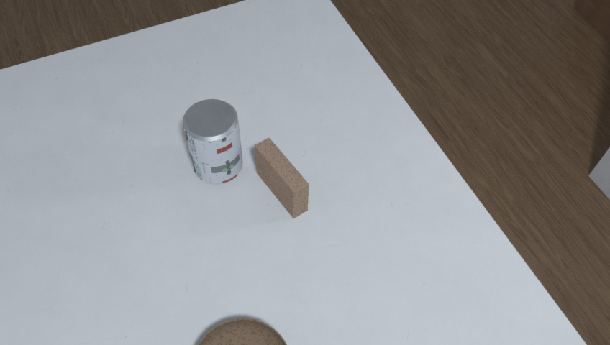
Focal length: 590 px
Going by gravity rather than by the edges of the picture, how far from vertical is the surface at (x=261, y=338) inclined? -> 47 degrees.
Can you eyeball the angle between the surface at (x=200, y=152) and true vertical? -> 0 degrees.
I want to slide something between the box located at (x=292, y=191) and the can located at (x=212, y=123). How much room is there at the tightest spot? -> 2.3 cm.
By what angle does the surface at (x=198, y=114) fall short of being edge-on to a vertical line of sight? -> 90 degrees.
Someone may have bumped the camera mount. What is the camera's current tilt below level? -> 55 degrees.
